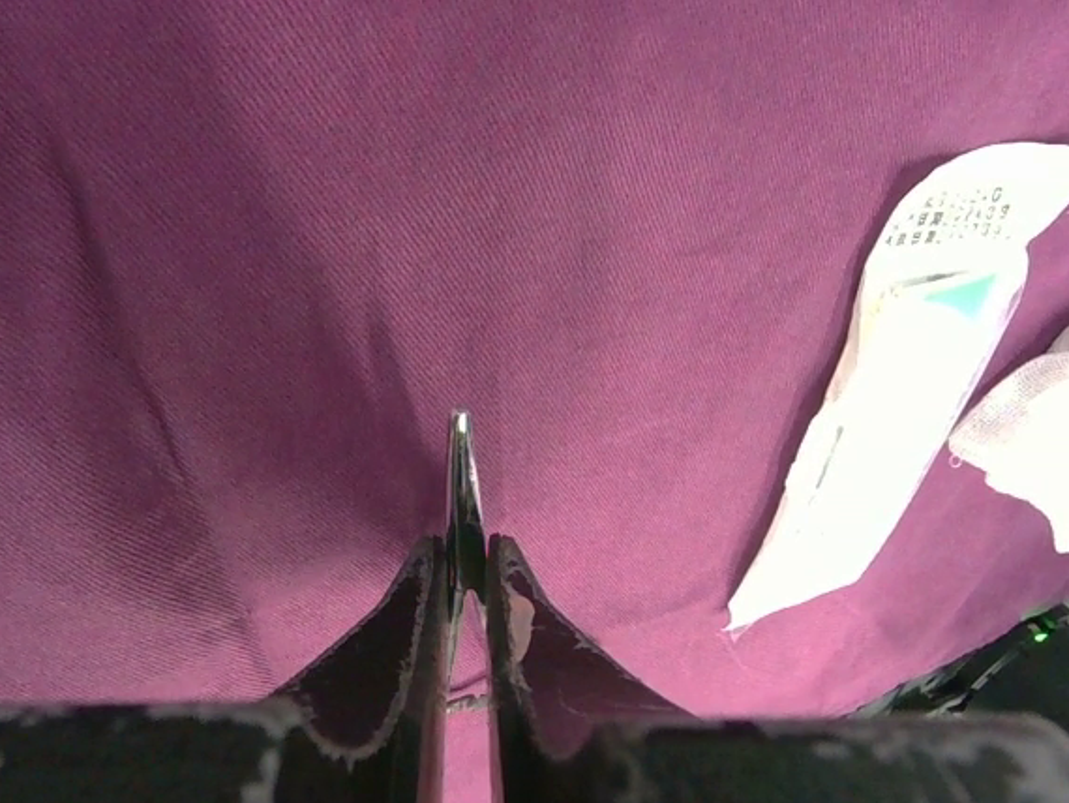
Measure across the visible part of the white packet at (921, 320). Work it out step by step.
Physical size ≈ 13.1 cm
Edges: (745, 626), (1024, 143)
Size in the image = √((1024 − 745)² + (626 − 143)²) = 558 px
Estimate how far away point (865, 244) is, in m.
0.15
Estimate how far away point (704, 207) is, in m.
0.13
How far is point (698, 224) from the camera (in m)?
0.13
